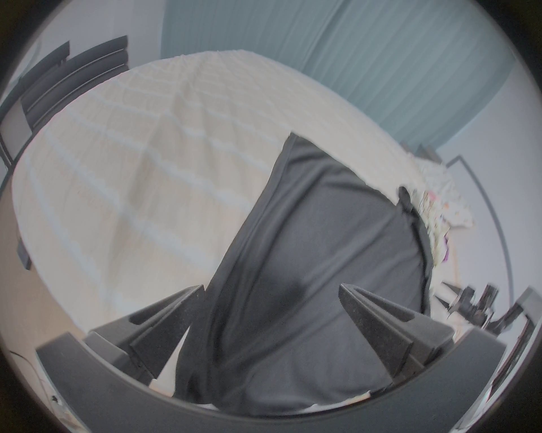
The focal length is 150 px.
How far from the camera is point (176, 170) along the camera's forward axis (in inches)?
6.37

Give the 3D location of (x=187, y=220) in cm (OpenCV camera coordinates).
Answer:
(-8.9, 0.5, 14.5)

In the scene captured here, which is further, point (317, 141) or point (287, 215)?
point (317, 141)

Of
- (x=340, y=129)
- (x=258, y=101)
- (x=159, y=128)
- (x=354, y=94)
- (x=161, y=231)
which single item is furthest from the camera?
(x=354, y=94)

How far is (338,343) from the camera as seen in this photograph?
0.462 feet

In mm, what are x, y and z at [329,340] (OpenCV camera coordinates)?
(73, 153, 140)

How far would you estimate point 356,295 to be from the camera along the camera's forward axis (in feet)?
0.229

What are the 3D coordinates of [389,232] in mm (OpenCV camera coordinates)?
(273, 37, 277)

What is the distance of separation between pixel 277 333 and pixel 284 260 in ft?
0.261

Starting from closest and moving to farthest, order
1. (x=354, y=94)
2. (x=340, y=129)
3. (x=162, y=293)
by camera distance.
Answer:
1. (x=162, y=293)
2. (x=340, y=129)
3. (x=354, y=94)

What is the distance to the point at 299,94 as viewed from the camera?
1.464 feet

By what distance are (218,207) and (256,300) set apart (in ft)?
0.360

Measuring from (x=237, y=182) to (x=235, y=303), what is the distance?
0.464 ft

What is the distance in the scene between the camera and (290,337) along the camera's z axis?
0.417 feet

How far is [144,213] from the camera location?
0.420 feet

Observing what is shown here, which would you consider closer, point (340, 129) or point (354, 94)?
point (340, 129)

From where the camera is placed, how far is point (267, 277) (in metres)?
0.148

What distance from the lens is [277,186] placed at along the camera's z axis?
0.207 meters

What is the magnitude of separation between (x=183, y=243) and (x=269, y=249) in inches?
3.65

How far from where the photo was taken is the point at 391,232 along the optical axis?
28.0cm

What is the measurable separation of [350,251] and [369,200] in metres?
0.154

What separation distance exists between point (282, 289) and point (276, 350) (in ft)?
0.213
